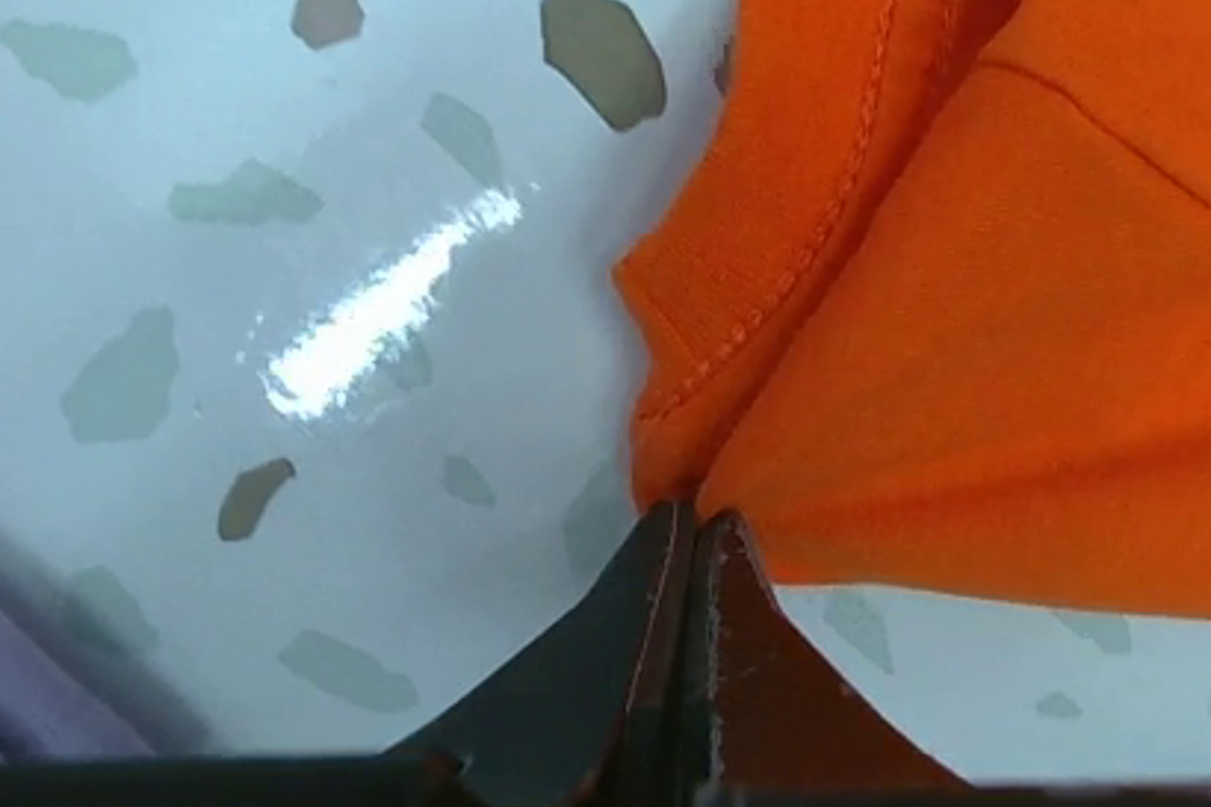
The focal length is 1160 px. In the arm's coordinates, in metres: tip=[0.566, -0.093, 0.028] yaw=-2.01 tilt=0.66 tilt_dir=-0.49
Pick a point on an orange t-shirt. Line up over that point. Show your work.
Orange t-shirt: pixel (1177, 226)
Where the gripper would land: (696, 507)
Error right in the image: about 0.062 m
Error up in the image: about 0.039 m
Image right, in the arm's axes = (cos(yaw), sin(yaw)) = (cos(-2.01), sin(-2.01)) = (-0.425, -0.905)
Image up, in the arm's axes = (-sin(yaw), cos(yaw)) = (0.905, -0.425)
Move = error right * image right + error up * image up = 0.062 * (-0.425, -0.905) + 0.039 * (0.905, -0.425) = (0.009, -0.073) m
Goal = tip + move = (0.566, -0.093) + (0.009, -0.073) = (0.575, -0.166) m
Distance to move = sqrt(0.009^2 + (-0.073)^2) = 0.074 m
Already lined up (within 0.02 m)? 0.074 >= 0.02, so no
